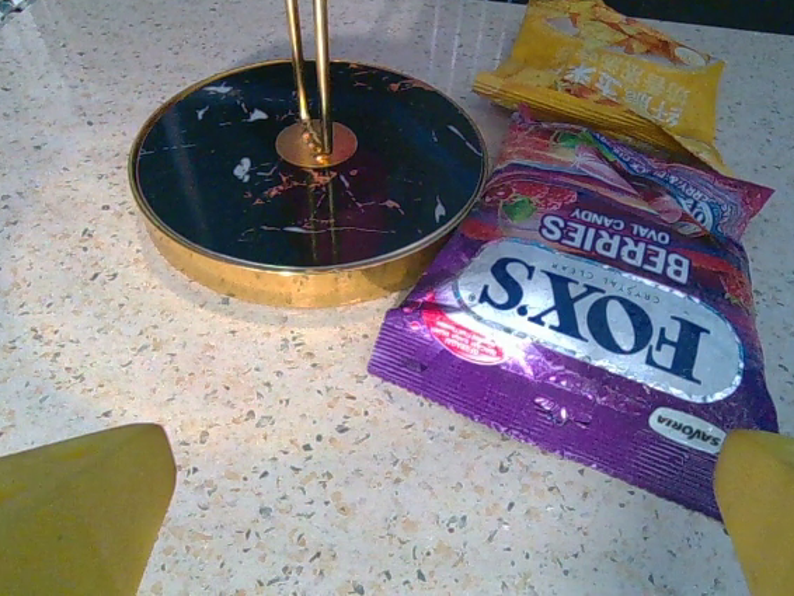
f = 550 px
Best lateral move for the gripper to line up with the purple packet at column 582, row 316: right.
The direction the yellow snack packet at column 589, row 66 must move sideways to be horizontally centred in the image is left.
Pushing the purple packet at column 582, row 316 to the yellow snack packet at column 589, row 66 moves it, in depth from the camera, farther
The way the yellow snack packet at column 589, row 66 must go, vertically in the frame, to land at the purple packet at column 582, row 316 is down.
